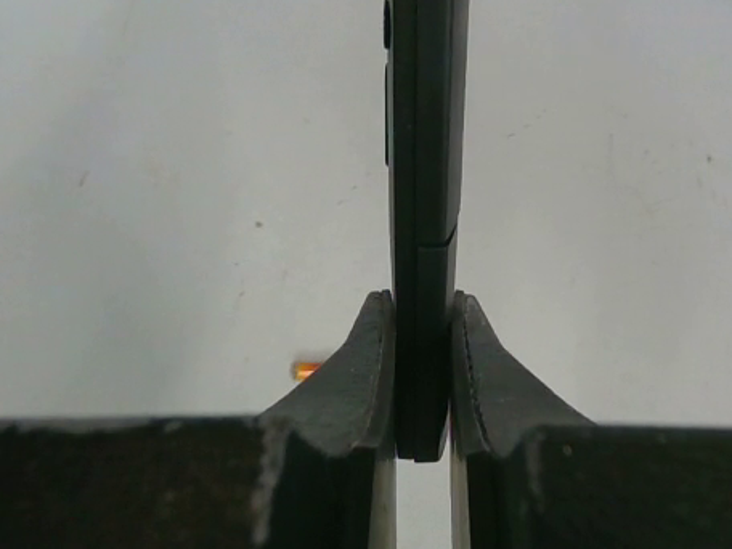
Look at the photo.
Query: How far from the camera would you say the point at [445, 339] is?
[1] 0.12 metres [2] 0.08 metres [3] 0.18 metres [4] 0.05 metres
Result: [1] 0.12 metres
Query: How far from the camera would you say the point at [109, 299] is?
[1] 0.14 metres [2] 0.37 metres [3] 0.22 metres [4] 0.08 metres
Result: [2] 0.37 metres
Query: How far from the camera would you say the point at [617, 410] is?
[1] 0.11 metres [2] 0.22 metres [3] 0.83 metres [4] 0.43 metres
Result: [4] 0.43 metres
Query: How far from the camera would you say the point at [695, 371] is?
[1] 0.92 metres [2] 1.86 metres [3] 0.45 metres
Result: [3] 0.45 metres
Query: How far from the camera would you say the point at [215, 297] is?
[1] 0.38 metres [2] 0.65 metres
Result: [1] 0.38 metres
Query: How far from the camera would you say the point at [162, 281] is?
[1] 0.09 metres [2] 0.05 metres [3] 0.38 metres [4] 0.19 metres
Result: [3] 0.38 metres
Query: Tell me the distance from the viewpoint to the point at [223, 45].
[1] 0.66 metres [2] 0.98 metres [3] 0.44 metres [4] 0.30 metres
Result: [3] 0.44 metres
